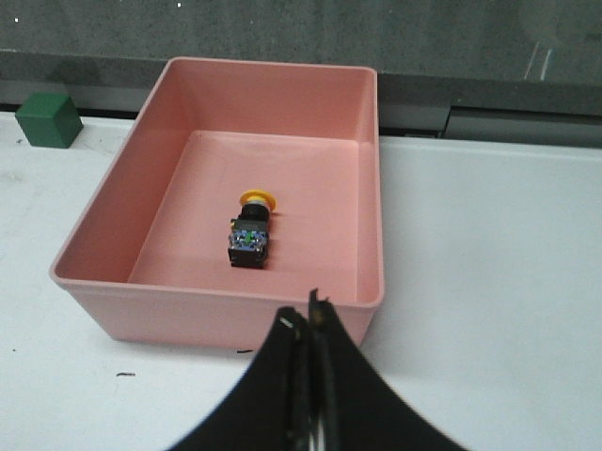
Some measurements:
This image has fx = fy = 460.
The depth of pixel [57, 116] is 55.4 centimeters.
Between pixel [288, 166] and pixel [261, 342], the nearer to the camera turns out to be pixel [261, 342].
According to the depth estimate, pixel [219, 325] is 36.0 centimeters from the camera.
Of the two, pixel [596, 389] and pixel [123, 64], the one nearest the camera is pixel [596, 389].
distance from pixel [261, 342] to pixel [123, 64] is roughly 37.7 centimeters
